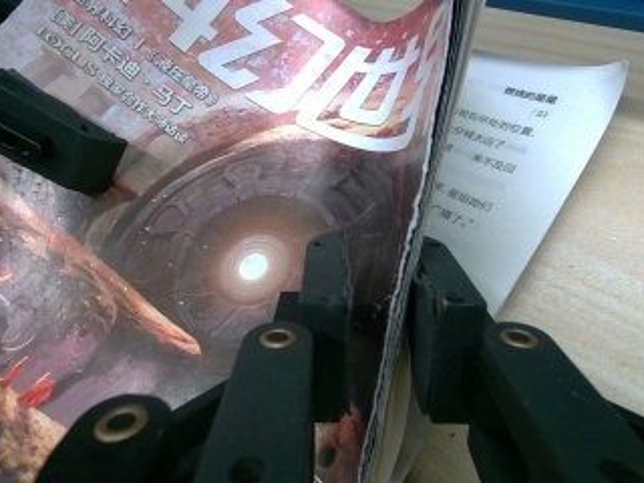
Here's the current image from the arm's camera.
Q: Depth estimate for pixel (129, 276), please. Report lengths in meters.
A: Depth: 0.129 m.
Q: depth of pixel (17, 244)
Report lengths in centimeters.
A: That's 14.5 cm.
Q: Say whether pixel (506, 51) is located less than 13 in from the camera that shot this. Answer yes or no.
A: yes
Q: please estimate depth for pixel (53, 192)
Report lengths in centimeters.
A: 14.7 cm.
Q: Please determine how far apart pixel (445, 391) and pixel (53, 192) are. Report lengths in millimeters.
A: Looks like 139 mm.
